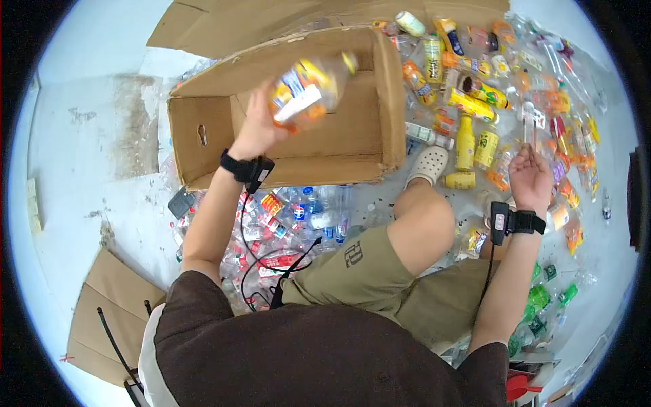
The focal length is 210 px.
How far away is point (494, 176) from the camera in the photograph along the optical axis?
0.477m

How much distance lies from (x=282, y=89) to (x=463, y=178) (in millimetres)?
587

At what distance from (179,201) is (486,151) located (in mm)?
1371

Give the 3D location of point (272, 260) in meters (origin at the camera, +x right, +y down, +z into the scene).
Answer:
(-0.248, 0.282, 0.901)

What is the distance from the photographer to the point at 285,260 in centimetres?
91.8

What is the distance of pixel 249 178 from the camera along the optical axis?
343 mm

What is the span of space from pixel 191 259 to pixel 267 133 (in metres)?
0.236

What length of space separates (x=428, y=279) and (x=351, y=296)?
0.603 feet

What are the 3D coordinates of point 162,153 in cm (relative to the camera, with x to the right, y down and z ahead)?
(-97.7, -26.9, 93.4)

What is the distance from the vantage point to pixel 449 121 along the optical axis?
1.832 ft

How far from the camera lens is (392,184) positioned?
752 mm

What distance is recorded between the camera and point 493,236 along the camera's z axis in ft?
0.845

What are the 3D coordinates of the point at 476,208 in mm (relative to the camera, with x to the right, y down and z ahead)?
(541, 35, 614)

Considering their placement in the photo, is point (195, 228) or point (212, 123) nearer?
point (195, 228)

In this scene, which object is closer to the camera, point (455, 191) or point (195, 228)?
point (195, 228)

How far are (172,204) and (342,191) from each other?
91.3 centimetres

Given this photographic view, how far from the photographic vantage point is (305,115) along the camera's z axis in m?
0.336

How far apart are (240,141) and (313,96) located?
13.7 cm

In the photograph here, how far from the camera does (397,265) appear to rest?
318 millimetres

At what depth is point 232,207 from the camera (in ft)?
1.051
